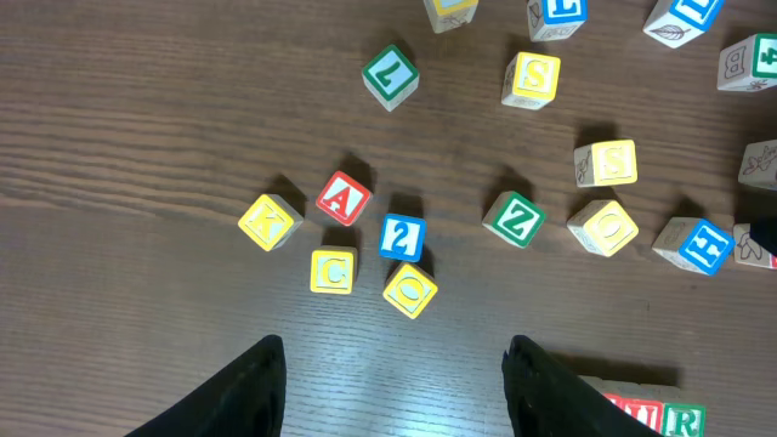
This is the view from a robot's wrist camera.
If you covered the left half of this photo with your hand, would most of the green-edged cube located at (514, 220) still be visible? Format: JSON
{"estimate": "yes"}

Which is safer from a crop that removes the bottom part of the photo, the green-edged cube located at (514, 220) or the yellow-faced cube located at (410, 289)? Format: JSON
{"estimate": "the green-edged cube"}

